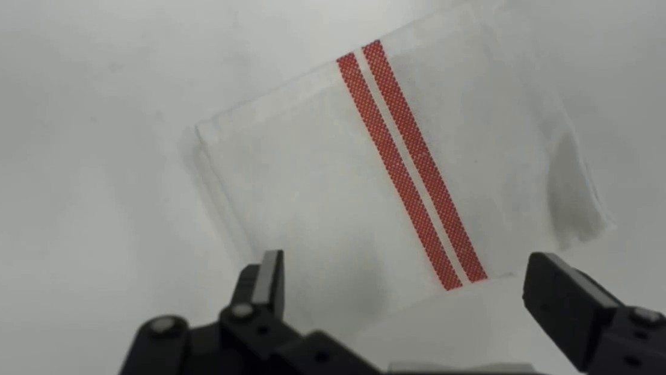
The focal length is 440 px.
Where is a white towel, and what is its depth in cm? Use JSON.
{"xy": [398, 169], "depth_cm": 25.1}
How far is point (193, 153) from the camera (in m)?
0.280
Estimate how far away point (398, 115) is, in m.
0.244
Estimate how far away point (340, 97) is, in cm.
24.9
